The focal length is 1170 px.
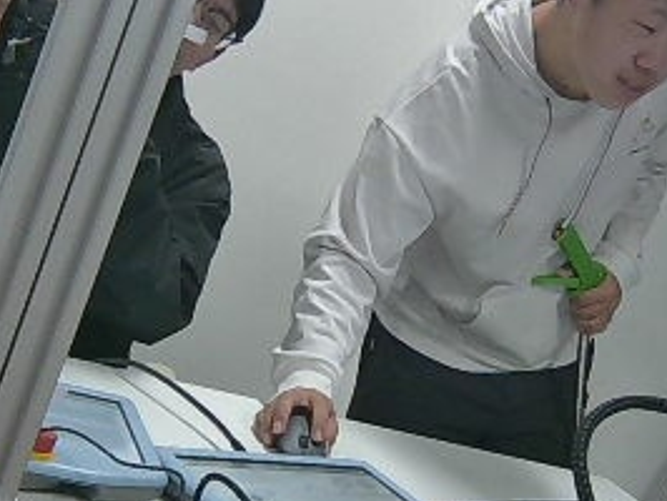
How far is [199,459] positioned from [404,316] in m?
0.67

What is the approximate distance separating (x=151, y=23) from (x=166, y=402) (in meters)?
0.84

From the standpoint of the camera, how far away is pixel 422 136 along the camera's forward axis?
162.5cm

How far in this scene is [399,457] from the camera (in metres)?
1.54

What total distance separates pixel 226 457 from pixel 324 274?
42.8cm

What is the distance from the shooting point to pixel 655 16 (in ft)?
4.50

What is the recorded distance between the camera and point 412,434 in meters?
1.68

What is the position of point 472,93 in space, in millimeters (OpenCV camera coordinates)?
(191, -213, 1602)

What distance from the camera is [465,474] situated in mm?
1565

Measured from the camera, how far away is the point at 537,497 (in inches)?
62.97

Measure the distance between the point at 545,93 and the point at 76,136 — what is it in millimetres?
1040

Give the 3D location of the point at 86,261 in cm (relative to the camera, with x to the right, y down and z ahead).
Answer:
(-13.6, 0.7, 65.6)

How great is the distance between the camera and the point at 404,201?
1.62 meters

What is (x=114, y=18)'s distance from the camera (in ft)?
2.06

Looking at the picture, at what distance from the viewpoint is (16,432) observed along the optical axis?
665 millimetres

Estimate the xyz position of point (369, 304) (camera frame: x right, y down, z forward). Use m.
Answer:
(0.050, 0.074, 1.590)
